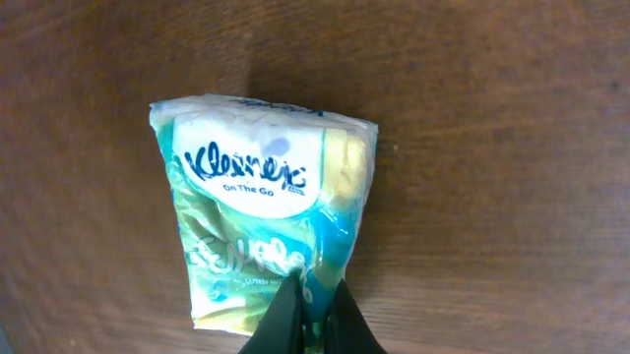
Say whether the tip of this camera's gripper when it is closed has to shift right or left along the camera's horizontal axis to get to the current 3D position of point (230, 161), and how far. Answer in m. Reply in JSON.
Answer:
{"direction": "left", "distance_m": 0.018}

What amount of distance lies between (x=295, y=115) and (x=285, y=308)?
0.142 feet

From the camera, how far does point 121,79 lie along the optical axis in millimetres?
124

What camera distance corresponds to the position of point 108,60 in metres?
0.124

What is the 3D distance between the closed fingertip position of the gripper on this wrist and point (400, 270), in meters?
0.028

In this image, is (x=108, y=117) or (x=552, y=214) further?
(x=108, y=117)

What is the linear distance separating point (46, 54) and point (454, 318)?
0.625 feet

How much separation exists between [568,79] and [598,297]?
0.175 ft

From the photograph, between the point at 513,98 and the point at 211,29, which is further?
the point at 211,29

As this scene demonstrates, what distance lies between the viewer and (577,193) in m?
0.074

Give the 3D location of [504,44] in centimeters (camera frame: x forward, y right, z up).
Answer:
(7.2, 4.4, 3.0)

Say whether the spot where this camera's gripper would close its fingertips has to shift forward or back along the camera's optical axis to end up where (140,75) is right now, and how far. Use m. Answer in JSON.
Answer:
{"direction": "forward", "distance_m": 0.025}

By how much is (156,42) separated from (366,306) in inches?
4.60

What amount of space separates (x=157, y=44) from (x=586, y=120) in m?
0.127

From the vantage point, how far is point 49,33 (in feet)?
0.440

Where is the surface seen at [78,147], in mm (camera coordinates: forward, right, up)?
(147, -109, 13)

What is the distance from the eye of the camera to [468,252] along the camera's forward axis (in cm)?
8.7

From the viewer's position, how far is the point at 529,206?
7.8 centimetres

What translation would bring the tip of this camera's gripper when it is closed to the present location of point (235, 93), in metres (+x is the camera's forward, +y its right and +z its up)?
(0.010, -0.025, 0.062)

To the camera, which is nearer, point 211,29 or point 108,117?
point 211,29

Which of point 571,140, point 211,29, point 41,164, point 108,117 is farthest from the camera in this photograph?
point 41,164

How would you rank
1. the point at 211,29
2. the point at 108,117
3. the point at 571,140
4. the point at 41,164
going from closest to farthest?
the point at 571,140
the point at 211,29
the point at 108,117
the point at 41,164

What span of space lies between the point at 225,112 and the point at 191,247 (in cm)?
4.0

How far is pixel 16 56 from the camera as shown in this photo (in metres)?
0.148

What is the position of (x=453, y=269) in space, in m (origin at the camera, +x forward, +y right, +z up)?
(0.090, 0.040, -0.027)

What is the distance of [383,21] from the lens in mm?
81

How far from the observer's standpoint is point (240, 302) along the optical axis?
0.299ft
